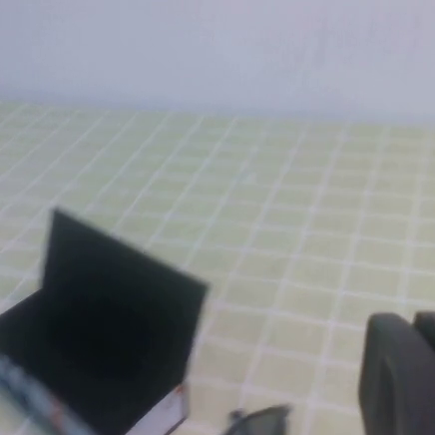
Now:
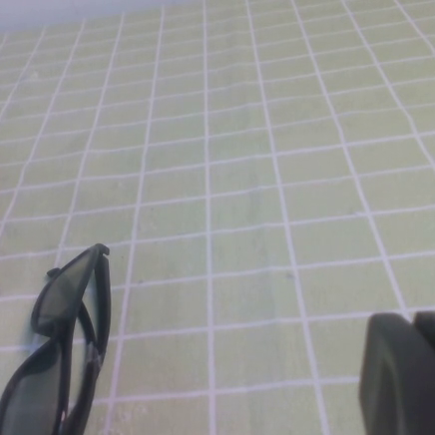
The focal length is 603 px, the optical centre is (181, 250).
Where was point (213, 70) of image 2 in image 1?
[422, 219]
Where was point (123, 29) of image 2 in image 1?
[340, 142]
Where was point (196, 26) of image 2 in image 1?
[414, 158]
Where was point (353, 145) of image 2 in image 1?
out of view
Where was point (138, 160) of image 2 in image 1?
[330, 307]
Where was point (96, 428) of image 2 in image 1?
out of view
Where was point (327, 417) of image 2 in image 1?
out of view
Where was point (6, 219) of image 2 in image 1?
[203, 336]
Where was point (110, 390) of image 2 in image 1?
out of view
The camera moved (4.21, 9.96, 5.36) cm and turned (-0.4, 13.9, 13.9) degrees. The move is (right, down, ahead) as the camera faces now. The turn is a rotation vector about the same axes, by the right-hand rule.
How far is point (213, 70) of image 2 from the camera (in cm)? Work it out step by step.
Same point in image 1: (422, 219)
Lens distortion: small
Without the rotation = (422, 219) rotated by (0.4, -13.9, -13.9) degrees = (252, 180)
Parallax in y = 180 - 70 = 110 px
Pixels from centre = 180 - 250 = -70 px
Depth = (focal length * move down - pixels from centre * move ahead) / parallax = (603 * 9.96 - (-70) * 5.36) / 110 = (6005.88 - (-375.2)) / 110 = 6381.08 / 110 = 58.0 cm
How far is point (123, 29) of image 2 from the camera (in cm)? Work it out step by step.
Same point in image 1: (340, 142)
Lens distortion: small
Without the rotation = (340, 142) rotated by (0.4, -13.9, -13.9) degrees = (162, 124)
Parallax in y = 124 - 29 = 95 px
Pixels from centre = 124 - 250 = -126 px
Depth = (focal length * move down - pixels from centre * move ahead) / parallax = (603 * 9.96 - (-126) * 5.36) / 95 = (6005.88 - (-675.36)) / 95 = 6681.24 / 95 = 70.3 cm
